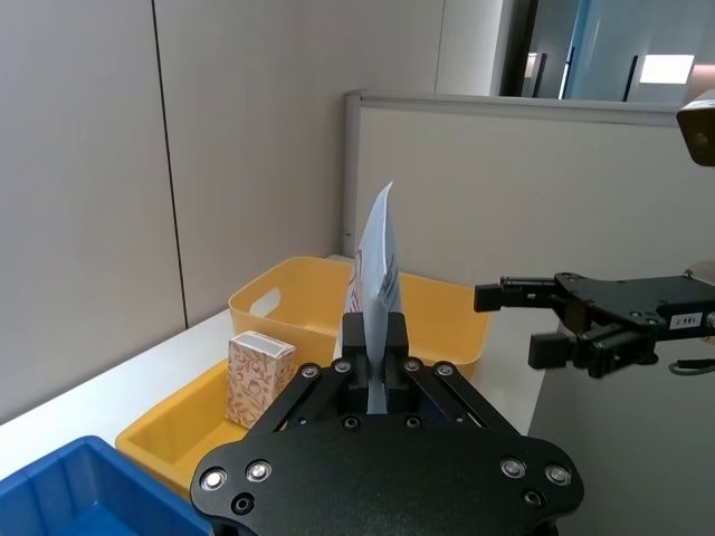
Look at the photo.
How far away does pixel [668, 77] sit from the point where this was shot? Estimated at 321.9cm.
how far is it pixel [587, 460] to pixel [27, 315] The distance is about 92.0cm.
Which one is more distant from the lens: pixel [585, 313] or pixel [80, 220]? Pixel [80, 220].
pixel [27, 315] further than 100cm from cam No
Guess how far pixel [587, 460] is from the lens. It's about 82.6cm away.
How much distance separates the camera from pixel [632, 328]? I'd say 24.4cm.
